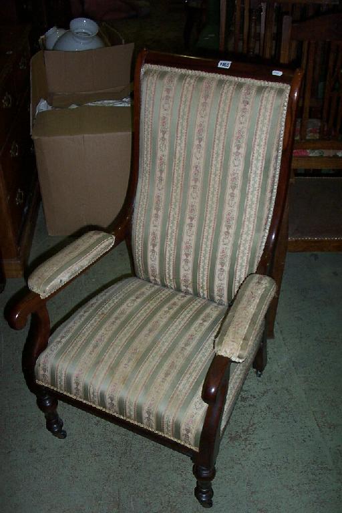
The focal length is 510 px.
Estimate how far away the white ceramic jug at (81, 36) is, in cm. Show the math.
Opposite edges: (54, 45), (103, 45)
Physical size ≈ 26.8 cm
Size in the image = 103 − 54 = 49 px
Distance from the camera = focal length × physical size ÷ size in the image = 510 × 26.8 ÷ 49 = 278.9 cm
